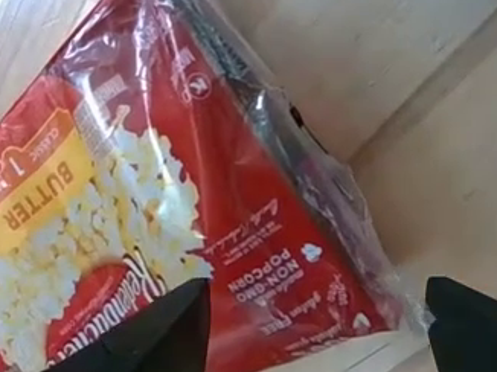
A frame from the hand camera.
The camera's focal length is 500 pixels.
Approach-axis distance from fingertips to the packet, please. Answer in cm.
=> 1.7
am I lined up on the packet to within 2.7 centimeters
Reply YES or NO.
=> NO
